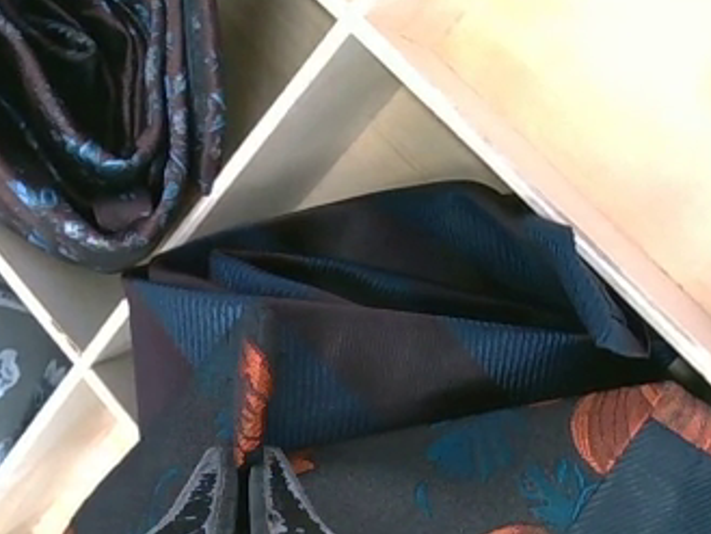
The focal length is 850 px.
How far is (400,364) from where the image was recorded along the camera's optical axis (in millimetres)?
161

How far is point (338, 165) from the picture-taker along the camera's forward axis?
0.23m

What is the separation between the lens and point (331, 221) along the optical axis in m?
0.22

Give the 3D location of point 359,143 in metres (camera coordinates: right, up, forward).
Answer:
(0.001, 0.032, 0.230)

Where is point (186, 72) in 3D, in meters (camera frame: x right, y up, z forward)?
(-0.037, 0.042, 0.188)

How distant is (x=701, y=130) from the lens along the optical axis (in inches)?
7.84

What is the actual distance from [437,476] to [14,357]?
0.13 m

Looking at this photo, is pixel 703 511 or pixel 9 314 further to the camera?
pixel 9 314

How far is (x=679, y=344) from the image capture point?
16.0 centimetres

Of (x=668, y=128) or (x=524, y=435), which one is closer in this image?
(x=524, y=435)

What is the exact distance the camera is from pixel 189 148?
7.45 inches

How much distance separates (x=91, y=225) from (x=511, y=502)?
0.10 m

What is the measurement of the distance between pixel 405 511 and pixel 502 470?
0.062 feet

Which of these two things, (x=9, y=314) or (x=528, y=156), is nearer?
(x=528, y=156)

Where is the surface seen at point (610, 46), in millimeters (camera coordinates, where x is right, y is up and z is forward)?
(57, 50, 205)

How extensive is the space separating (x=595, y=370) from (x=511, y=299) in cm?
3.1

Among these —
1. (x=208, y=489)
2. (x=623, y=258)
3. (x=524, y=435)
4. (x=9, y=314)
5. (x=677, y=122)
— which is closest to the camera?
(x=208, y=489)

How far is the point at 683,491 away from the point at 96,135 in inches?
6.14

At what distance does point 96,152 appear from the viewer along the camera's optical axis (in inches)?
7.25

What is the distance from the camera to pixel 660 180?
0.20 metres

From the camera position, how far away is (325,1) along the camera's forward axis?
0.18 m

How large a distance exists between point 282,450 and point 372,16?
9.1 cm

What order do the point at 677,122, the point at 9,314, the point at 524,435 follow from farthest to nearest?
the point at 9,314, the point at 677,122, the point at 524,435
